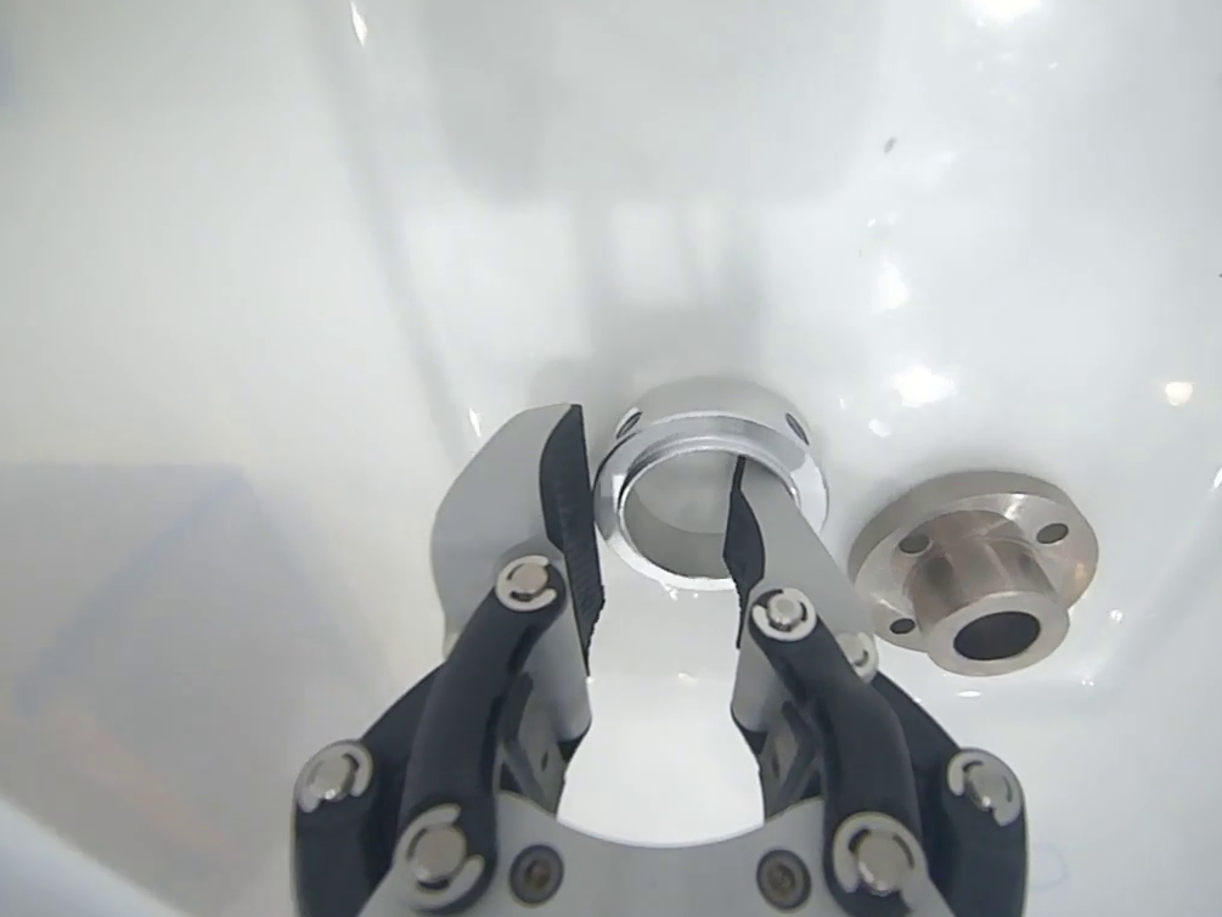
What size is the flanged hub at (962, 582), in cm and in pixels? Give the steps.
Actual size ≈ 4.6 cm
Opposite edges: (928, 657), (1013, 472)
Size in the image = sqrt((1013 - 928)^2 + (657 - 472)^2) = 204 px
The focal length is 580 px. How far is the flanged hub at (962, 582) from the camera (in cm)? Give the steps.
Distance = focal length * actual size / size in the image = 580 * 4.6 / 204 = 13.1 cm
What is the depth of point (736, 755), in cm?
20.9
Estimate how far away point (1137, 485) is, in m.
0.129
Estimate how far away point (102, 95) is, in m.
0.095
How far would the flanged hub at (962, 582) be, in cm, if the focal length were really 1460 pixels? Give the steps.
Distance = focal length * actual size / size in the image = 1460 * 4.6 / 204 = 32.9 cm
